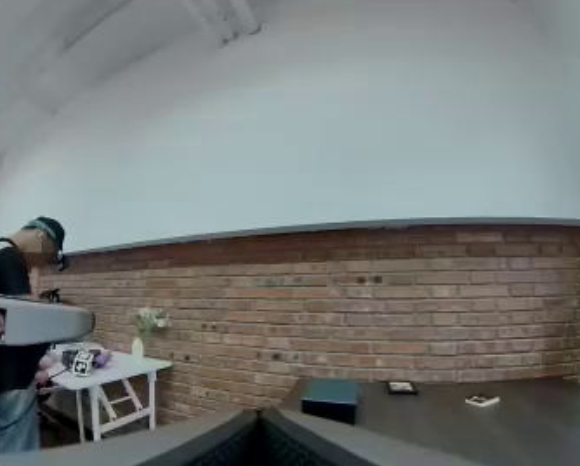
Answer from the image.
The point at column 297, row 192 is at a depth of 115 cm.
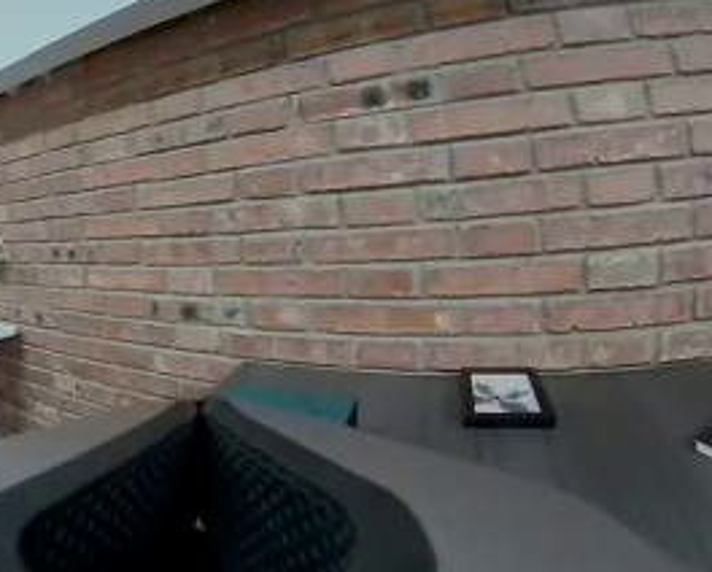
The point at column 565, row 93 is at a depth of 57 cm.
